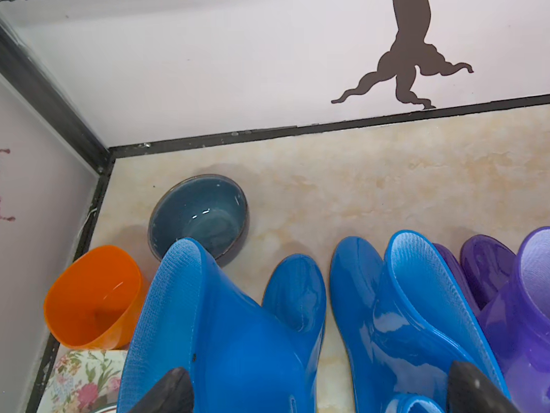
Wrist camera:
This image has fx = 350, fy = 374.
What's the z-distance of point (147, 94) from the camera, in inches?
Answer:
Approx. 24.2 in
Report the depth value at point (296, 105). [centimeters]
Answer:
Approx. 63.1 cm
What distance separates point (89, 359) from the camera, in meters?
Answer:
Approx. 0.497 m
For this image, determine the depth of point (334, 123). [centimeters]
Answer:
Approx. 65.1 cm
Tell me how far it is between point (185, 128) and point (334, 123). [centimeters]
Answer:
Approx. 28.2 cm
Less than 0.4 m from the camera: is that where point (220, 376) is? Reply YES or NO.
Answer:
YES
